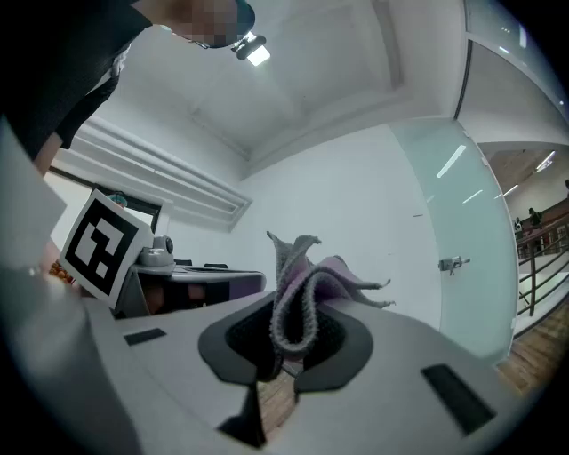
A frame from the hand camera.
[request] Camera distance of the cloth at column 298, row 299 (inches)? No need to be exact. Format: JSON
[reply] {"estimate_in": 3}
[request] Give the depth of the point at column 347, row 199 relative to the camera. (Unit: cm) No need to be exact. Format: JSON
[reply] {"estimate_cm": 120}
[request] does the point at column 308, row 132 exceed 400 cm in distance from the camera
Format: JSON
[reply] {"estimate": false}
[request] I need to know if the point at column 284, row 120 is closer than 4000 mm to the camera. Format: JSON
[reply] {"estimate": true}
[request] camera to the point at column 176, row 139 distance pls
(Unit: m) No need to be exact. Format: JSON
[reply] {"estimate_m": 1.43}
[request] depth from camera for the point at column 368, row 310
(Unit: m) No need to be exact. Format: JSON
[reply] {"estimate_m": 0.06}
